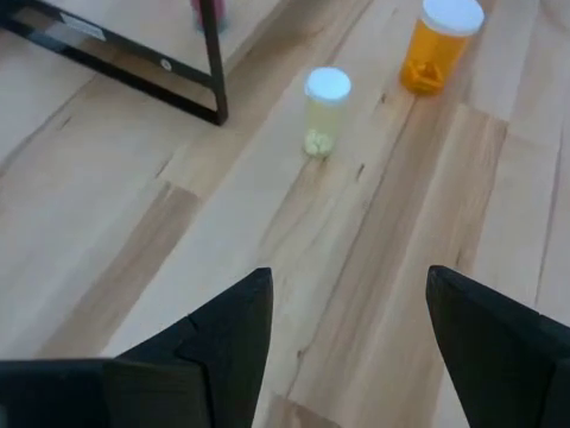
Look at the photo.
real distance the spot at pixel 182,227 to the spot at pixel 232,406	18cm.
the spot at pixel 178,252 camera depth	24cm.
more distant: the spot at pixel 536,363 or the spot at pixel 55,251	The spot at pixel 55,251.
the spot at pixel 232,406 depth estimate	7cm.
the spot at pixel 458,332 depth value	8cm.
depth at the spot at pixel 20,340	21cm.
depth at the spot at pixel 182,227	25cm.
